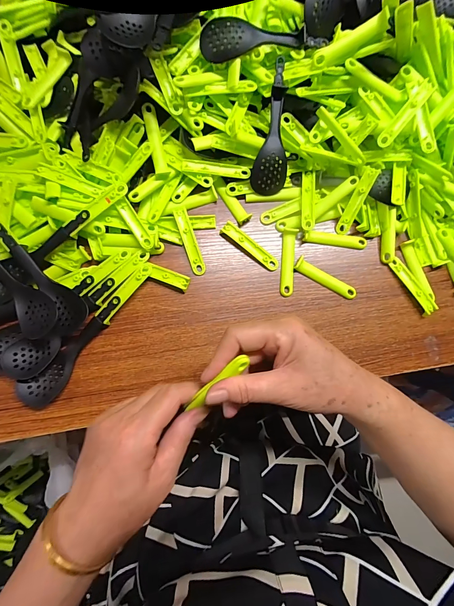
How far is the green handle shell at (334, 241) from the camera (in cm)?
34.2
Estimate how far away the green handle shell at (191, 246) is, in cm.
32.7
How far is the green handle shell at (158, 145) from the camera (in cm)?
32.1
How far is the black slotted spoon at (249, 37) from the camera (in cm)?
29.5
